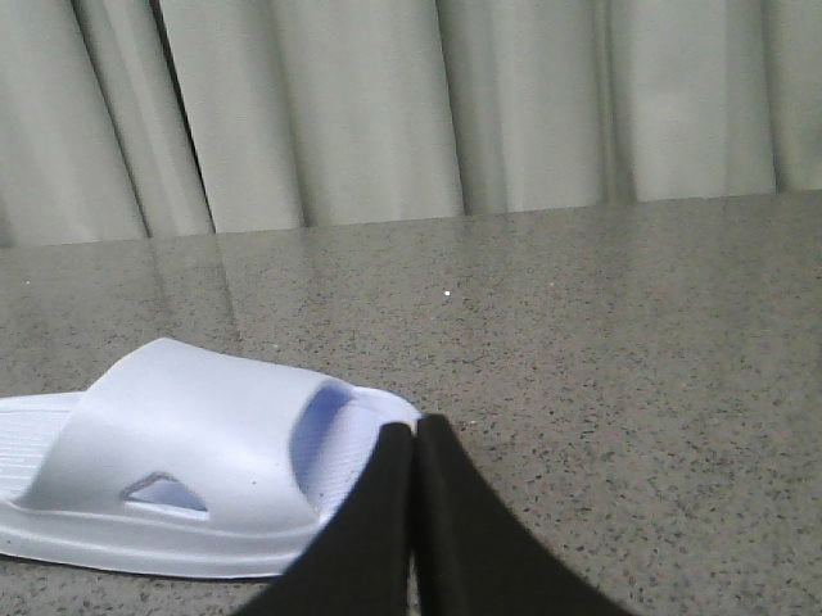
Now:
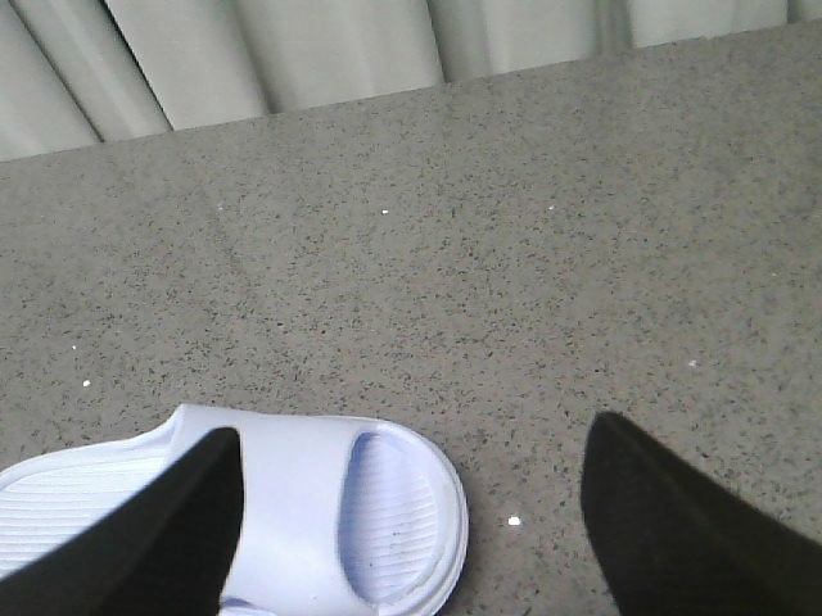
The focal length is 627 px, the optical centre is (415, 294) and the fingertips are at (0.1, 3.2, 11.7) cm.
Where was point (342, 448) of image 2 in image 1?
[307, 386]
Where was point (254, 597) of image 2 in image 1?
[189, 477]
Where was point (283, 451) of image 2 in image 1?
[243, 380]
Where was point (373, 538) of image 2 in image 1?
[331, 476]
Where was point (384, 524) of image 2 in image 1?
[344, 466]
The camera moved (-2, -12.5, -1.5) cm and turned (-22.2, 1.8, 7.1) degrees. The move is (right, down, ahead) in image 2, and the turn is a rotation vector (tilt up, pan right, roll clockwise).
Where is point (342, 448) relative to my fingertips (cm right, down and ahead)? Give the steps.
In image 1: (307, 386)
Lens distortion: small
Corrected for the turn = (307, 386) rotated by (22.2, -1.8, -7.1) degrees = (282, 154)
Shift in y = 154 - 448 = -294 px
Pixels from centre = 154 - 294 = -140 px
Depth = (focal length * move down - pixels from centre * move ahead) / shift = (627 * (-12.5) - (-140) * (-1.5)) / (-294) = (-7837.5 - 210) / (-294) = -8047.5 / (-294) = 27.4 cm
Right of the camera = (x - centre x) * depth / focal length = (342 - 415) * 27.4 / 627 = -3.2 cm
Down from the camera = (y - centre y) * depth / focal length = (448 - 294) * 27.4 / 627 = 6.7 cm
From the fingertips = (right, down, depth) - fingertips = (-3.2, 6.7, 27.4) - (0.1, 3.2, 11.7) = (-3.3, 3.5, 15.7) cm
Between the fingers? no
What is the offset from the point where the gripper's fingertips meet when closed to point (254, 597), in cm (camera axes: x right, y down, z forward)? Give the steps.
In image 1: (189, 477)
Lens distortion: small
Corrected for the turn = (189, 477) rotated by (22.2, -1.8, -7.1) degrees = (185, 257)
Shift in y = 257 - 597 = -340 px
Pixels from centre = 257 - 294 = -37 px
Depth = (focal length * move down - pixels from centre * move ahead) / shift = (627 * (-12.5) - (-37) * (-1.5)) / (-340) = (-7837.5 - 55.5) / (-340) = -7893 / (-340) = 23.2 cm
Right of the camera = (x - centre x) * depth / focal length = (254 - 415) * 23.2 / 627 = -6.0 cm
Down from the camera = (y - centre y) * depth / focal length = (597 - 294) * 23.2 / 627 = 11.2 cm
From the fingertips = (right, down, depth) - fingertips = (-6.0, 11.2, 23.2) - (0.1, 3.2, 11.7) = (-6.1, 8.0, 11.5) cm
Between the fingers? no
